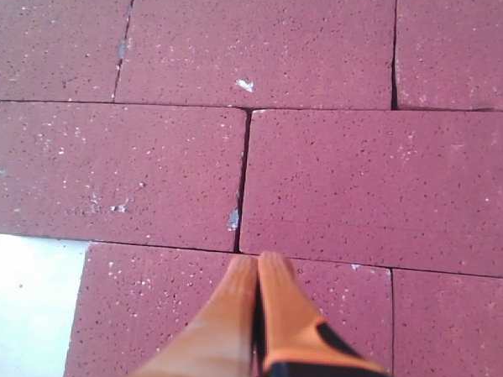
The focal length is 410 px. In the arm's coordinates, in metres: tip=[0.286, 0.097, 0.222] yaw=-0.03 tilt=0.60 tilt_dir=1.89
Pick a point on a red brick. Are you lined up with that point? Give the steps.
Red brick: pixel (314, 49)
Spot straight below the gripper: (313, 270)
Offset right in the image ≈ 0.002 m
Offset up in the image ≈ 0.180 m
Image right, in the arm's axes = (cos(yaw), sin(yaw)) = (cos(-0.03), sin(-0.03)) = (1.000, -0.030)
Image up, in the arm's axes = (-sin(yaw), cos(yaw)) = (0.030, 1.000)
Move = offset right × image right + offset up × image up = 0.002 × (1.000, -0.030) + 0.180 × (0.030, 1.000) = (0.007, 0.180) m
New position = tip + move = (0.286, 0.097) + (0.007, 0.180) = (0.293, 0.277) m
Distance to move = √(0.007² + 0.180²) = 0.180 m
Lined up (within 0.02 m)? 0.180 ≥ 0.02, so no
